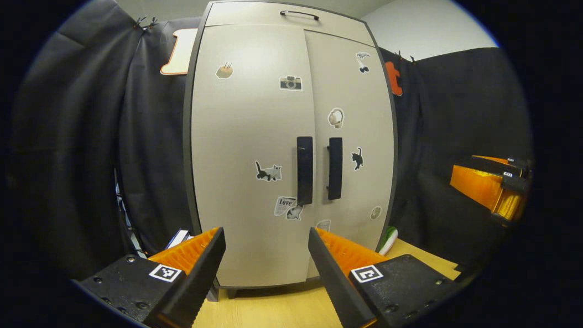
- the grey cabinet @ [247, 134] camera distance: 31.4 cm
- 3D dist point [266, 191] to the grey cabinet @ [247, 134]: 13.0 cm
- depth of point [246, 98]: 30.5 cm
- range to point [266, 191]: 33.8 cm
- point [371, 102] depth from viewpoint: 39.3 cm
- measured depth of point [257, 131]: 31.9 cm
